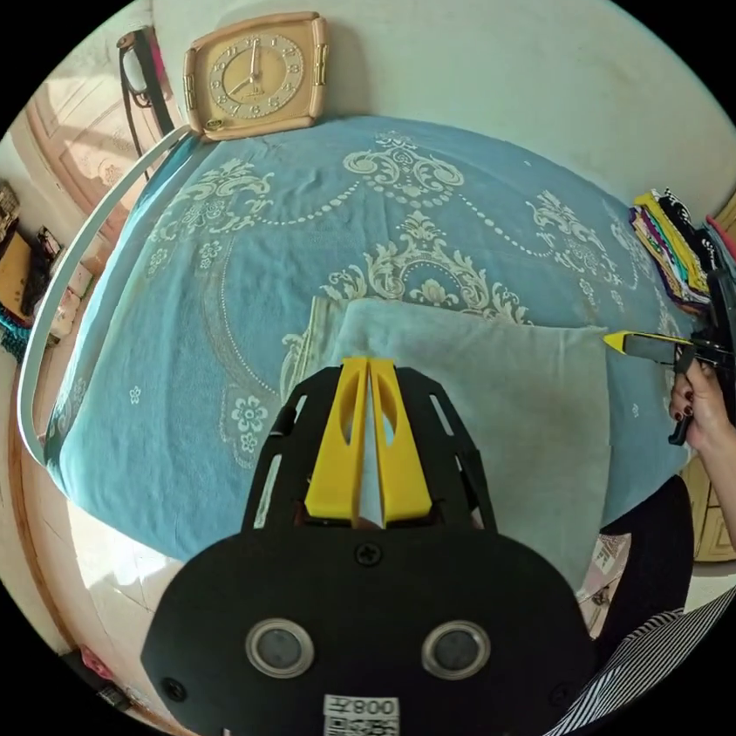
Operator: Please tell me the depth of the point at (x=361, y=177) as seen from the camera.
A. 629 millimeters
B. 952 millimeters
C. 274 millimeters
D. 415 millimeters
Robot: D
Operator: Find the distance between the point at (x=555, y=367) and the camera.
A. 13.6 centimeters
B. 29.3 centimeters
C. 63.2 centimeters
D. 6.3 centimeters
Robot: B
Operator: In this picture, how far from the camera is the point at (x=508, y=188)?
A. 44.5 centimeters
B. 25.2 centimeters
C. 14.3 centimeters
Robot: A
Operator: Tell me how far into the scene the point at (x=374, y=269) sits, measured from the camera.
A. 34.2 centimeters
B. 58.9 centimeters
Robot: A
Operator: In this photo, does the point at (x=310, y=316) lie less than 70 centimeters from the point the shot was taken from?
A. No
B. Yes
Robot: B
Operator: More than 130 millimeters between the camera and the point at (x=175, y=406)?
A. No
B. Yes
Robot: B
